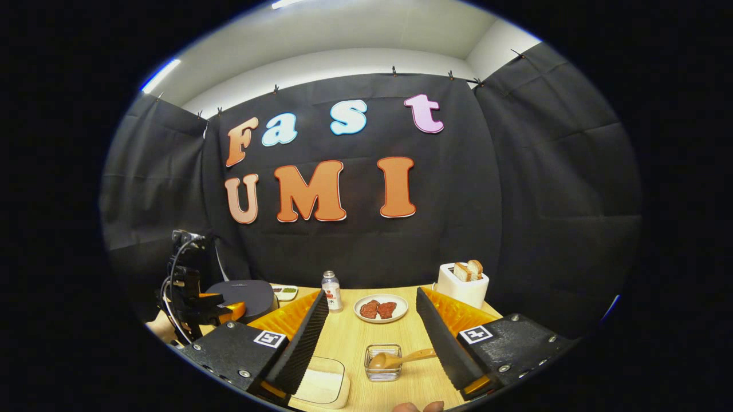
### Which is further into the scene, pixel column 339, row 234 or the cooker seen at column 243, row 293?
Pixel column 339, row 234, I'd say.

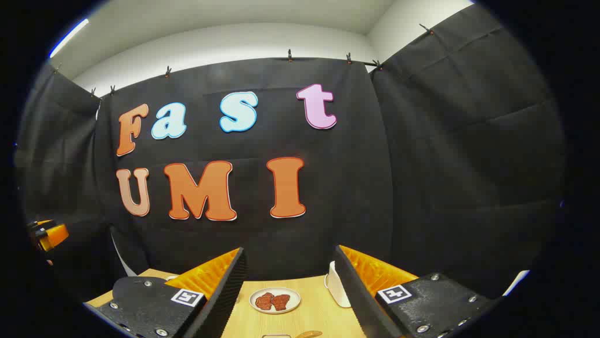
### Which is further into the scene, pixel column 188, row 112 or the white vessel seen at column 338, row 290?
Pixel column 188, row 112, I'd say.

